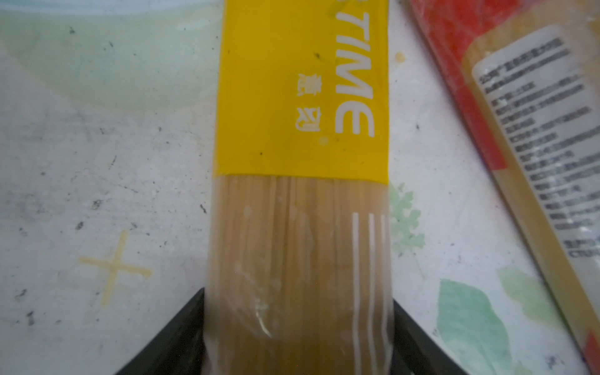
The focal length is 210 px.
the yellow bag at x=301, y=97 offset from gripper (L/R) ... right by 0.5 cm
the yellow bag at x=301, y=97 offset above or below gripper aim (wrist camera) ... up by 7.8 cm
the yellow bag at x=301, y=97 distance along gripper axis ... 2.4 cm
